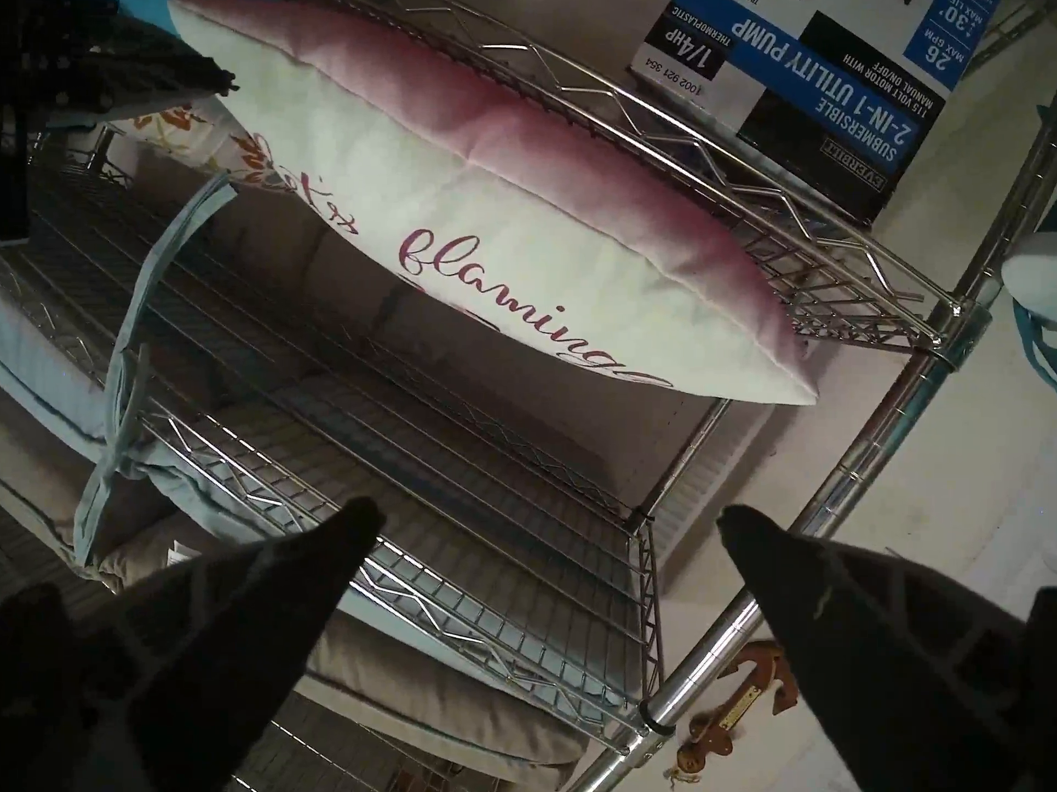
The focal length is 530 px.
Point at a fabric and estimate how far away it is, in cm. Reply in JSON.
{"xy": [516, 217], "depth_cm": 31.8}
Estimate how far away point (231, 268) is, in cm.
85.5
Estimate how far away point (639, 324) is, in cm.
34.7
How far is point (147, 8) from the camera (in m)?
0.386
